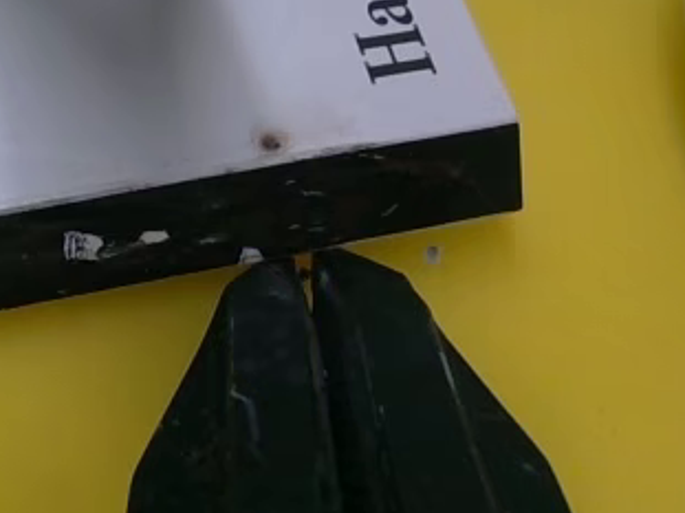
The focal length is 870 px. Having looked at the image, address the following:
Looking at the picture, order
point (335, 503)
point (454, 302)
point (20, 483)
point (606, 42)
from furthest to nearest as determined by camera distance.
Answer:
point (606, 42), point (454, 302), point (20, 483), point (335, 503)

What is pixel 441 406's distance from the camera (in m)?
0.074

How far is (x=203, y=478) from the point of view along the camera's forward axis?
0.220ft

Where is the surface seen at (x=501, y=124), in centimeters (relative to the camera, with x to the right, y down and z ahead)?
(1.8, -1.5, 10.2)

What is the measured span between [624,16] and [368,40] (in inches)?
2.08

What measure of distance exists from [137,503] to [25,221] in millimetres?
35

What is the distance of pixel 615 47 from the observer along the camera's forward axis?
133 mm

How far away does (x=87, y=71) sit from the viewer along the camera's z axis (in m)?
0.095

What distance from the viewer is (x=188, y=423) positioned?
0.240ft

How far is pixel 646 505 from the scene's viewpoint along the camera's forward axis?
4.02 inches

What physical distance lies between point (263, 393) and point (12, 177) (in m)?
0.037

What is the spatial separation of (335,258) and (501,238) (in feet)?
0.086

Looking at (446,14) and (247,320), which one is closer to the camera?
(247,320)

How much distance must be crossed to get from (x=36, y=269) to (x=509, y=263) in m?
0.057

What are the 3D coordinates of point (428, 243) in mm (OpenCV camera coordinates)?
(10, -2, 109)

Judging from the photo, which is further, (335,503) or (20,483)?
(20,483)

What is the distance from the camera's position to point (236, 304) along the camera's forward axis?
0.280 feet

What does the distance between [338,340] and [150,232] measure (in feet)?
0.081

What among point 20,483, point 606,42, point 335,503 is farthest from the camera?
point 606,42

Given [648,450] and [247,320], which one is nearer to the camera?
[247,320]

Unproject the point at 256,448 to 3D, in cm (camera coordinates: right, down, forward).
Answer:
(-0.7, 1.5, 6.7)

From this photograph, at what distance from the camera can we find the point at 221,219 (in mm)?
95

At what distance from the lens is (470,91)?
0.103m
